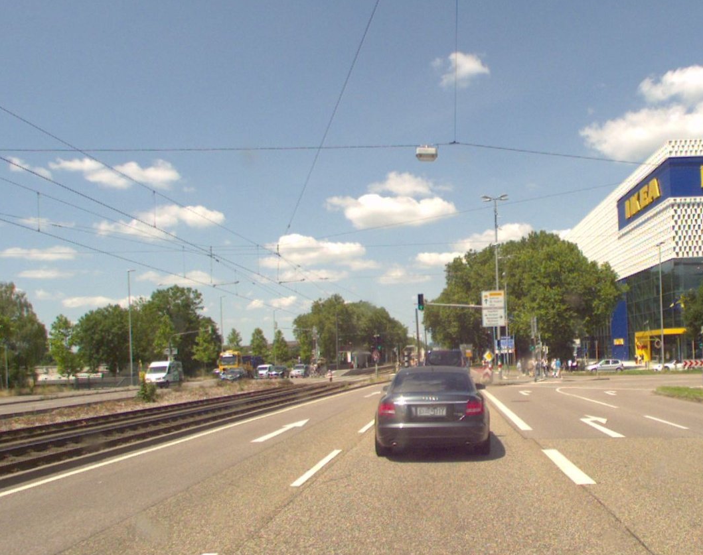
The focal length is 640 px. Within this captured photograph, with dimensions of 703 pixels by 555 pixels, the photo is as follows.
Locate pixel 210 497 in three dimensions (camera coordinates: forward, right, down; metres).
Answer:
(7.31, -1.55, 2.47)

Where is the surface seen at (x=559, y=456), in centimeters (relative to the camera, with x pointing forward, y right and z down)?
(928, 321, 269)

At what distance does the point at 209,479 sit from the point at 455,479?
328 cm

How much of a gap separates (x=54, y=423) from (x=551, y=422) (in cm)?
1553

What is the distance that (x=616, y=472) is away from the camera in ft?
25.8

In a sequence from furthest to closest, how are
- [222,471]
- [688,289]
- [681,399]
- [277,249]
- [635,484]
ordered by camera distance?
[688,289] → [277,249] → [681,399] → [222,471] → [635,484]

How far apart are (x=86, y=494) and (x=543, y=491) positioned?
17.6 feet

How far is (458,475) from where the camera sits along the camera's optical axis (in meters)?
8.05

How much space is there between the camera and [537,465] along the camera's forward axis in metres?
8.55

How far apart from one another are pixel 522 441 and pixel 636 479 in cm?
388

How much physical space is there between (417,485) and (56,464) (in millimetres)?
7275

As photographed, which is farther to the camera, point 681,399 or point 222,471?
point 681,399

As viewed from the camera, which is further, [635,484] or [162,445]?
[162,445]

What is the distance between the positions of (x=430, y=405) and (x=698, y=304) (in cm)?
7416

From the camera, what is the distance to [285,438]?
12.9 meters

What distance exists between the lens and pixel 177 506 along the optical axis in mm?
6941

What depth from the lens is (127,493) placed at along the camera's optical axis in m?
7.79

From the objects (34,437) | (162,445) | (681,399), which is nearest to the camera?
(162,445)

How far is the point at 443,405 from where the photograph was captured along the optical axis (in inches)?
363

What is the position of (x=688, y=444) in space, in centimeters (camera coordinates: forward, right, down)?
(1012, 579, 280)

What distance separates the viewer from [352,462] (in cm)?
948

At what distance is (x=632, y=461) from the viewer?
341 inches

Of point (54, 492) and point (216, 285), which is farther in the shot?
point (216, 285)
